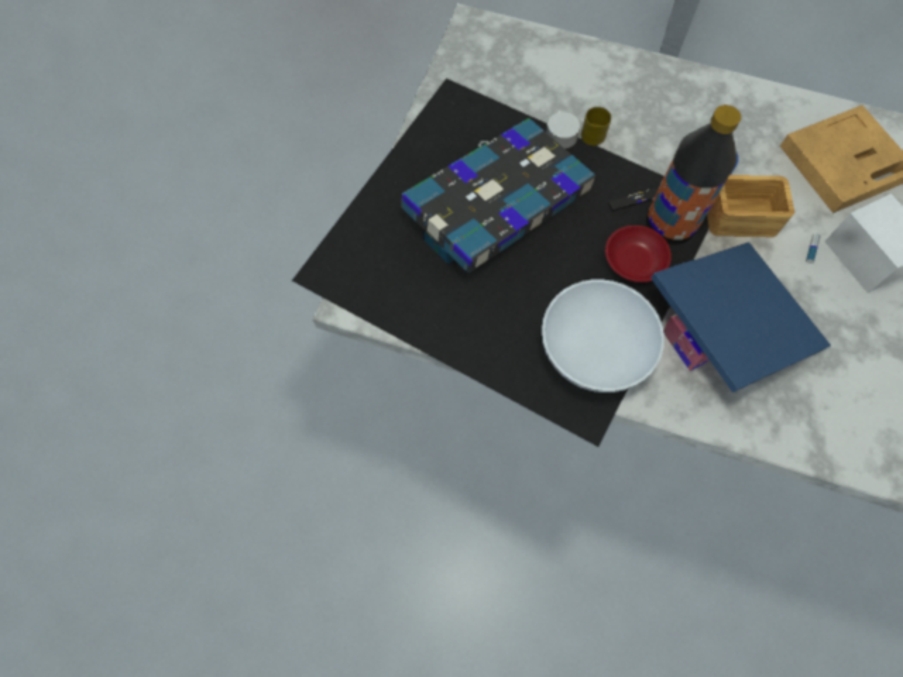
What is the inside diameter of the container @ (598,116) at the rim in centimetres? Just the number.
3.5
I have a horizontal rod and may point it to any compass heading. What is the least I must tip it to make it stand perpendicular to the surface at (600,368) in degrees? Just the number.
86
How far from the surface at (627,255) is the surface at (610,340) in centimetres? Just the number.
12.9
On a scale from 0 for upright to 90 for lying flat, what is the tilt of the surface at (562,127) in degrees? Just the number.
89
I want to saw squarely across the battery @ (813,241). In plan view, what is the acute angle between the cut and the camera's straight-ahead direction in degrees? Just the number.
67
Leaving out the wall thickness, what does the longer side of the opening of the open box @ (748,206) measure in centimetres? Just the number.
8.0
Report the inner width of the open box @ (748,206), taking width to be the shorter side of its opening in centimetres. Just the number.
5.0
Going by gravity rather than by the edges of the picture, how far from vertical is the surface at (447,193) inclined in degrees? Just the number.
82
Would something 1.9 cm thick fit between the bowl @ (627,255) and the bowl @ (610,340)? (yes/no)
Yes
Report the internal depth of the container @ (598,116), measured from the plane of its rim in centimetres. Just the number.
3.5
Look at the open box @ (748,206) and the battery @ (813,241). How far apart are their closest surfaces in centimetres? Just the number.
4.2
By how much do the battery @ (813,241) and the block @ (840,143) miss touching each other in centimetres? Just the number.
5.0
